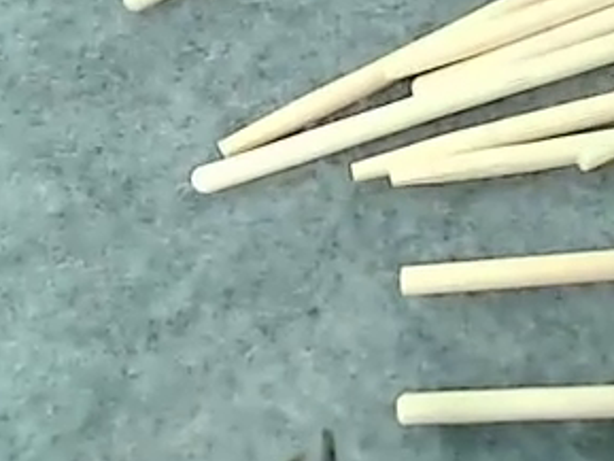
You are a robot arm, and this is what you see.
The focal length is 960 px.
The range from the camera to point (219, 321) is 18.7 cm.
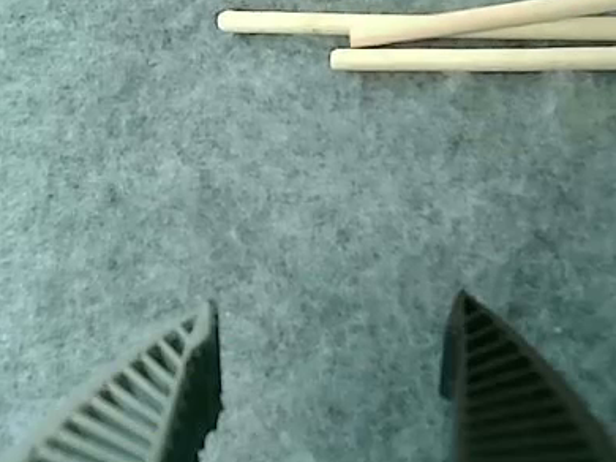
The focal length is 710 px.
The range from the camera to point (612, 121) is 16.8 cm.
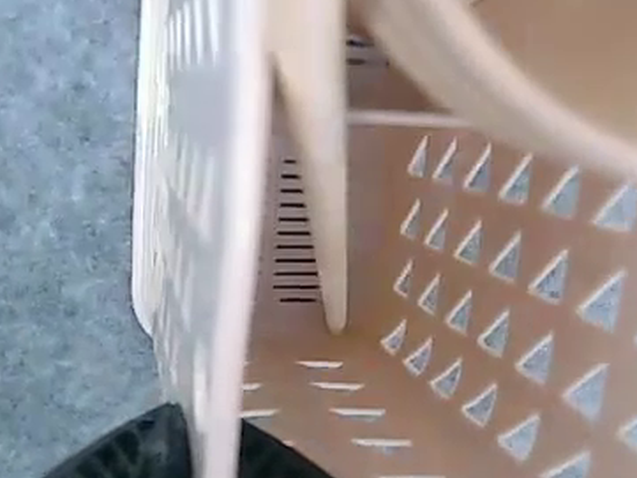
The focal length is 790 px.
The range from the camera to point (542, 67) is 16.1 cm.
